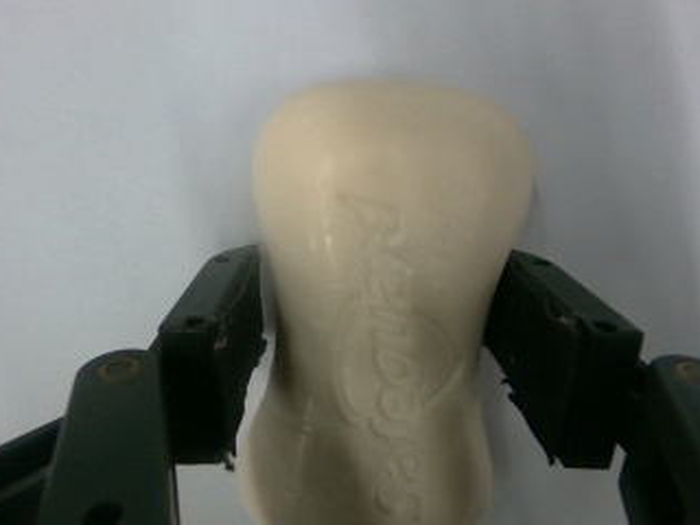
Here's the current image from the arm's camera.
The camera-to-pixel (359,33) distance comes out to 4.0 inches.
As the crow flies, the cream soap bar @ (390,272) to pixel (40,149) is 3.4 inches.
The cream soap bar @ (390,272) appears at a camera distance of 2.7 inches.
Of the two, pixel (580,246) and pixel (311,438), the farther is pixel (580,246).
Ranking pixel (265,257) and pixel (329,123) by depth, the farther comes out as pixel (265,257).
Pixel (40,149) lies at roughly 4.0 inches from the camera.
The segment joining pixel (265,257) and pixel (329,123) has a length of 1.6 inches.
